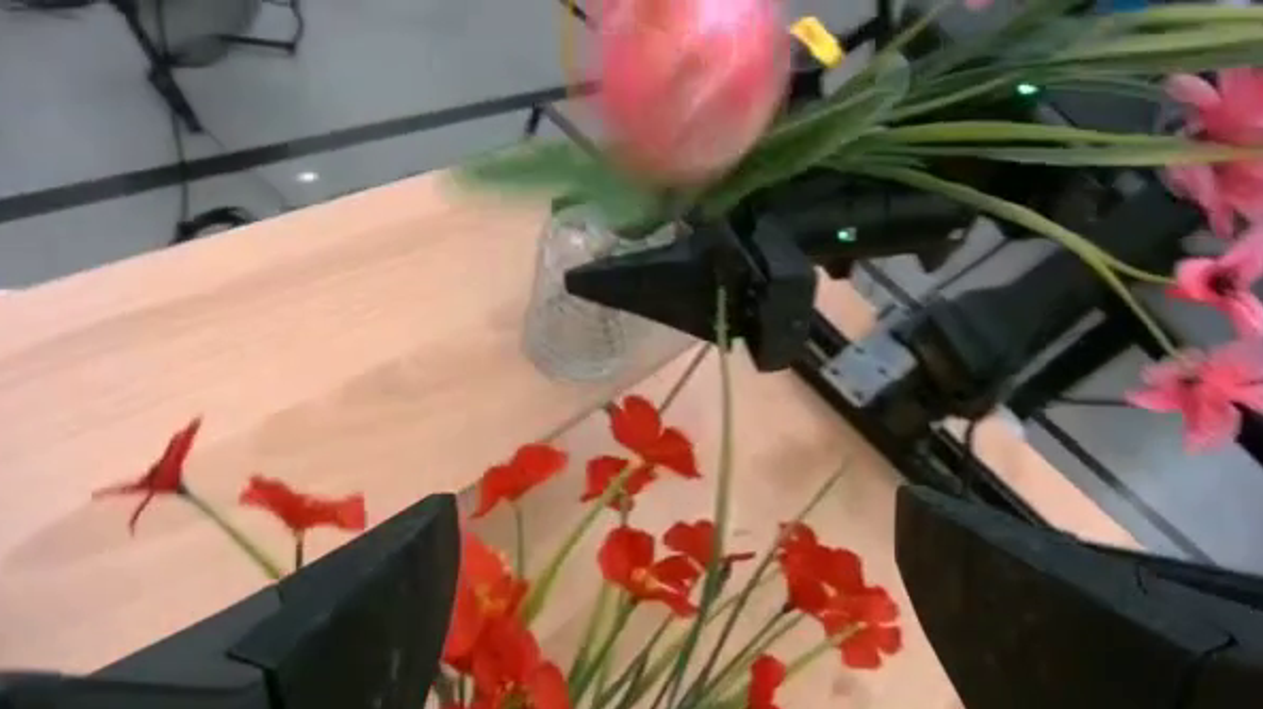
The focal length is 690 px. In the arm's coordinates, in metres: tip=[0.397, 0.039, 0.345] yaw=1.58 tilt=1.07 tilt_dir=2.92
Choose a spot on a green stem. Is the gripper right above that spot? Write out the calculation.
Green stem: pixel (974, 194)
Spot straight below the gripper: (503, 687)
Gap right in the picture ≈ 0.180 m
Gap up in the picture ≈ 0.213 m
Picture right, in the arm's axes = (cos(yaw), sin(yaw)) = (cos(1.58), sin(1.58)) = (-0.009, 1.000)
Picture up, in the arm's axes = (-sin(yaw), cos(yaw)) = (-1.000, -0.009)
Move = gap right × picture right + gap up × picture up = 0.180 × (-0.009, 1.000) + 0.213 × (-1.000, -0.009) = (-0.215, 0.178) m
New position = tip + move = (0.397, 0.039) + (-0.215, 0.178) = (0.182, 0.217) m
Length of the move = √((-0.215)² + 0.178²) = 0.279 m
Lined up (within 0.02 m)? 0.279 ≥ 0.02, so no
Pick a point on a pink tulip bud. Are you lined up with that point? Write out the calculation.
Pink tulip bud: pixel (723, 77)
Spot straight below the gripper: (503, 687)
Gap right in the picture ≈ 0.028 m
Gap up in the picture ≈ 0.163 m
Picture right, in the arm's axes = (cos(yaw), sin(yaw)) = (cos(1.58), sin(1.58)) = (-0.009, 1.000)
Picture up, in the arm's axes = (-sin(yaw), cos(yaw)) = (-1.000, -0.009)
Move = gap right × picture right + gap up × picture up = 0.028 × (-0.009, 1.000) + 0.163 × (-1.000, -0.009) = (-0.163, 0.027) m
New position = tip + move = (0.397, 0.039) + (-0.163, 0.027) = (0.234, 0.066) m
Length of the move = √((-0.163)² + 0.027²) = 0.165 m
Lined up (within 0.02 m)? 0.165 ≥ 0.02, so no
